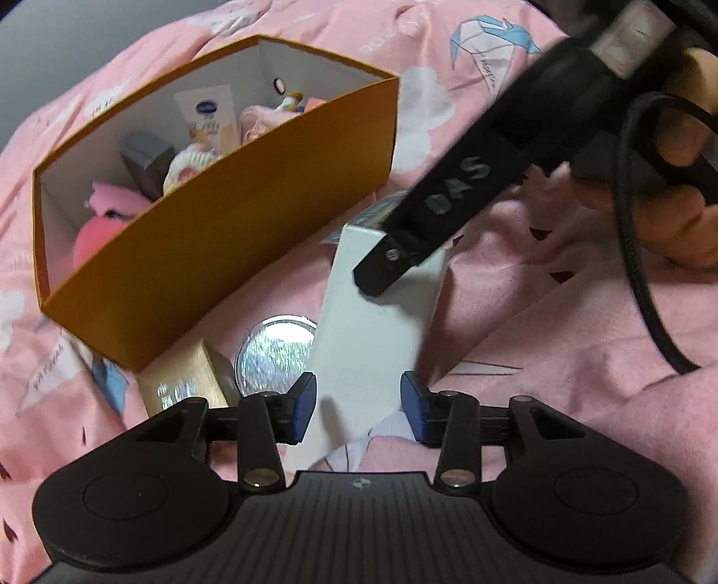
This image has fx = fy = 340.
the long white carton at [382, 315] further from lens than the orange box at [216, 252]
no

Need to know the nearer one: pixel [429, 427] or pixel [452, 122].
pixel [429, 427]

What's the depth of pixel [276, 280] in this frame (centimeters)? Number only.
25.4

At what distance from the camera does pixel [239, 423] appear (centimeters)? Number only.
8.2

Which one's nearer, pixel [293, 28] or pixel [347, 160]?
pixel [347, 160]

